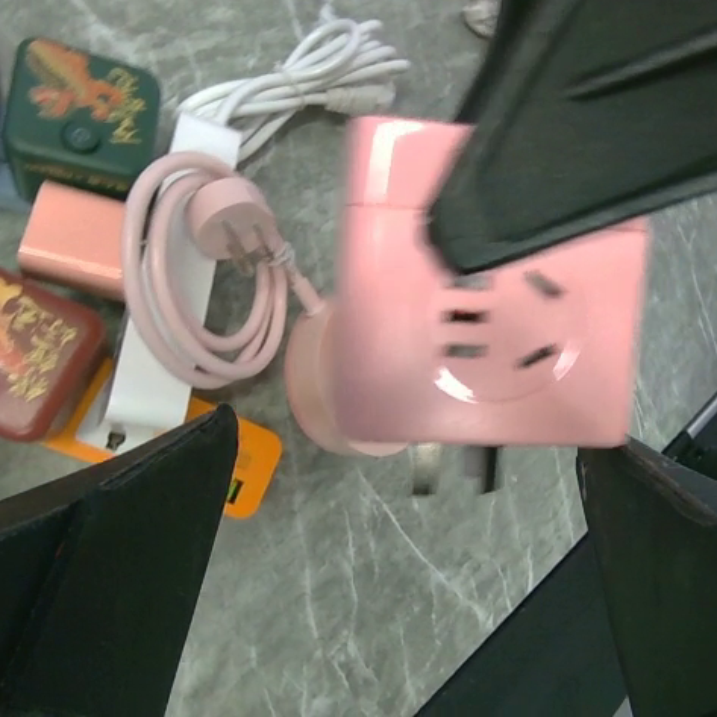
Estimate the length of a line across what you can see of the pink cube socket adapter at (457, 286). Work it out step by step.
True size ≈ 5.7 cm
Opposite edges: (338, 275), (640, 303)
Apparent size = √((640 − 338)² + (303 − 275)²) = 303 px
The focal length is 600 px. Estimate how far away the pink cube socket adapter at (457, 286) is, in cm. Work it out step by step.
Distance from the camera = focal length × true size / apparent size = 600 × 5.7 / 303 = 11.3 cm
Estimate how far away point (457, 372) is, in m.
0.110
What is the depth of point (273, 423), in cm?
35.6
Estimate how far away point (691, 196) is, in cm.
10.1
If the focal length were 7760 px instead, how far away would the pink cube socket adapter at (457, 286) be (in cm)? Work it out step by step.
Distance from the camera = focal length × true size / apparent size = 7760 × 5.7 / 303 = 146.0 cm
